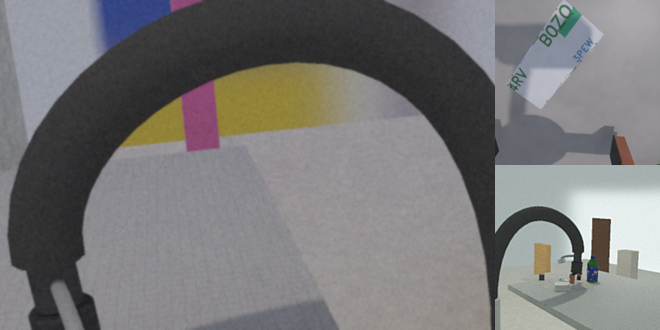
the box at (x=554, y=54) ↔ the point at (x=507, y=72) distance (mm) ... 54
the box at (x=554, y=54) distance to camera (mm) ... 87
depth diff the point at (x=507, y=72) - the point at (x=531, y=83) (mm) ... 22
